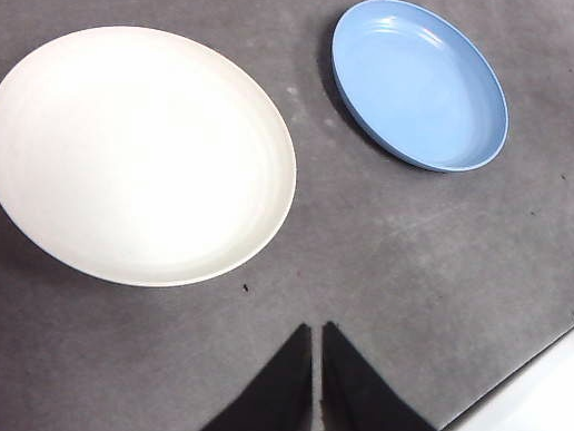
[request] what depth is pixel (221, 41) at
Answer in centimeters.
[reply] approximately 45.0 cm
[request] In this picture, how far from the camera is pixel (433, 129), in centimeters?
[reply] approximately 49.7 cm
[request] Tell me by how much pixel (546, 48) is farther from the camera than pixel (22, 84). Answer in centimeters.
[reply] approximately 30.7 cm
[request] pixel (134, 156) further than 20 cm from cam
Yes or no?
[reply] yes
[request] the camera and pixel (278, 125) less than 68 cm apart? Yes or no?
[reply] yes
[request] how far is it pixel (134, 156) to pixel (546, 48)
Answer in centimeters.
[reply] approximately 55.6 cm
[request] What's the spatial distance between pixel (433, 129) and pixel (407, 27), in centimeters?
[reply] approximately 13.0 cm
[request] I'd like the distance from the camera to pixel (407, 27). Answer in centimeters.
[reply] approximately 54.6 cm
